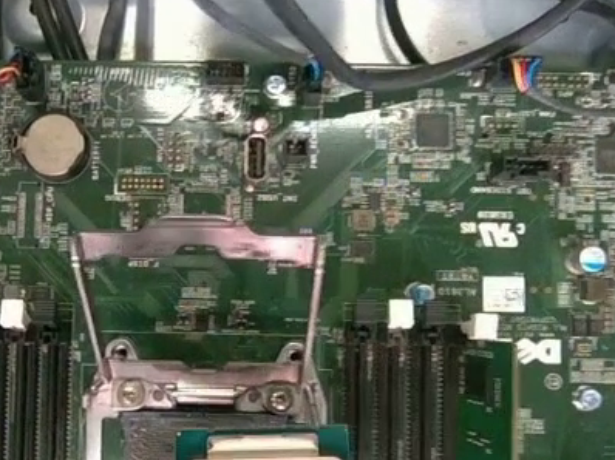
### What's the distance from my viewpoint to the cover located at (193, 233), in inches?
7.6

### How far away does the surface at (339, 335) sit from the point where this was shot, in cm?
19.6

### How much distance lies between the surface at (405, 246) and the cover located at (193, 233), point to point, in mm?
68

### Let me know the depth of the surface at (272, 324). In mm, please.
194

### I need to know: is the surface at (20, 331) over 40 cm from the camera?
no

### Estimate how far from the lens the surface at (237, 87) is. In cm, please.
20.4

